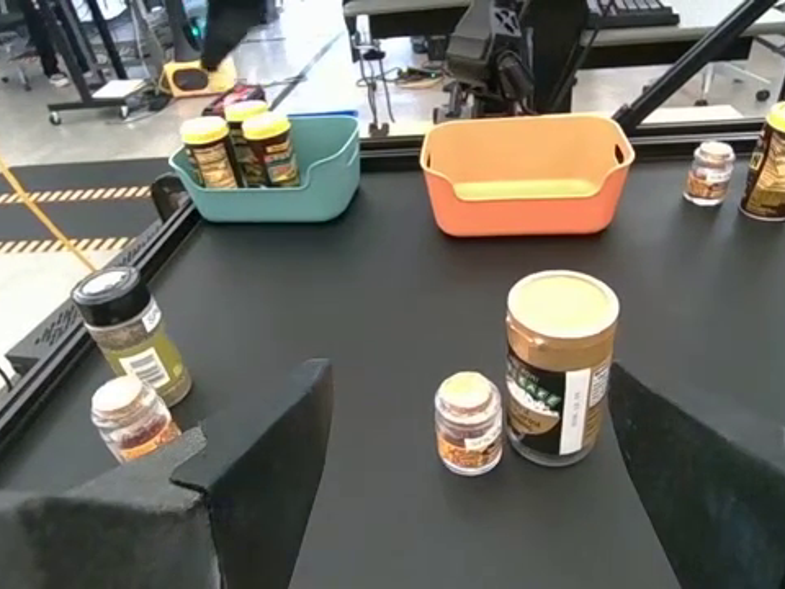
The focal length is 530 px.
Input: If I nudge the dark-lidded spice jar at column 113, row 300 closer to the tan-lidded jar at column 565, row 305, which way does it travel in the photo, left or right?
Output: right
Input: Which appears later when sweeping across the photo from right to left, the tiny jar at column 470, row 416 or the yellow-lidded jar at column 205, row 131?
Output: the yellow-lidded jar
Input: If I nudge the tiny jar at column 470, row 416 away from the yellow-lidded jar at column 205, row 131, which way does it travel in the photo, left or right?
Output: right
Input: Moving straight from the camera at a steady speed, which of the yellow-lidded jar at column 205, row 131 or the tiny jar at column 470, row 416 would be reached later?
Output: the yellow-lidded jar
Input: If the image is read out row by row starting from the top, is the tan-lidded jar at column 565, row 305 reached after the yellow-lidded jar at column 205, row 131?
Output: yes
Input: After img = np.flipud(img), which side of the dark-lidded spice jar at column 113, row 300 is the tan-lidded jar at column 565, row 305 on, left or right?
Output: right
